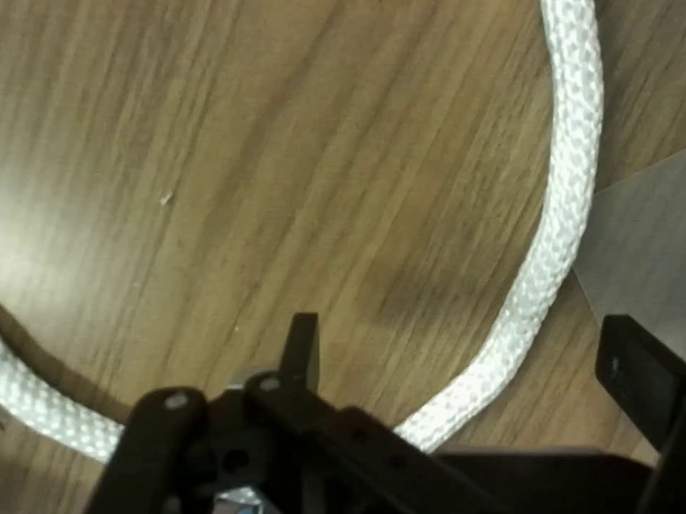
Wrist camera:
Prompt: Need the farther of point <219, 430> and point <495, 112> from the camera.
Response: Point <495, 112>.

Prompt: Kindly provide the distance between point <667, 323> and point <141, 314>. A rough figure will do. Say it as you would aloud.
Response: Eighteen centimetres.

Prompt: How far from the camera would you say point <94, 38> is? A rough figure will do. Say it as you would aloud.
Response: Sixteen centimetres.

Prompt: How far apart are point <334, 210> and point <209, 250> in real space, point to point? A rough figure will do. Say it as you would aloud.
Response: Four centimetres.

